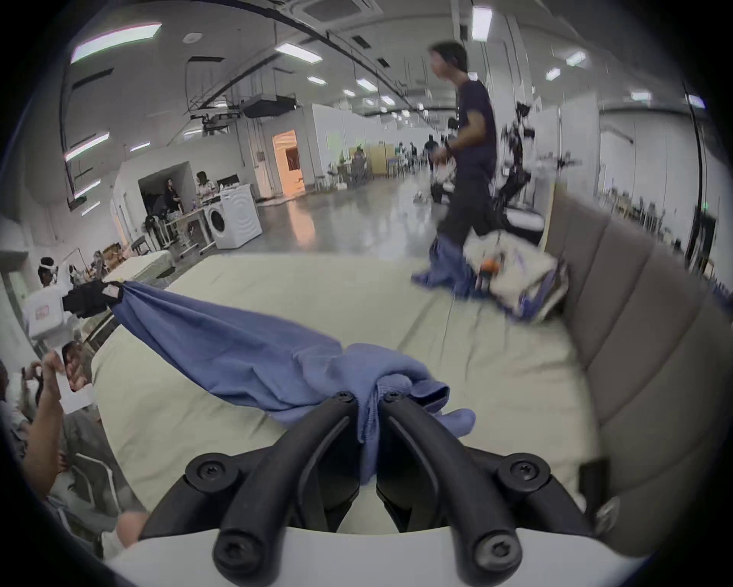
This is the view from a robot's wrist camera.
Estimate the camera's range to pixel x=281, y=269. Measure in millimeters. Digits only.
922
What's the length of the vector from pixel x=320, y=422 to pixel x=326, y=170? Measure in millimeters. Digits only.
7185
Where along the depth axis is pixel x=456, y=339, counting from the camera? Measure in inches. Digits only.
19.1
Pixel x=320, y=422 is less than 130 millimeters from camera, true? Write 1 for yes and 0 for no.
1
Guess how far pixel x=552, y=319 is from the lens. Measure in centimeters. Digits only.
46.3
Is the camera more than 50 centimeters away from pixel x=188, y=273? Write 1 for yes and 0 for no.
1
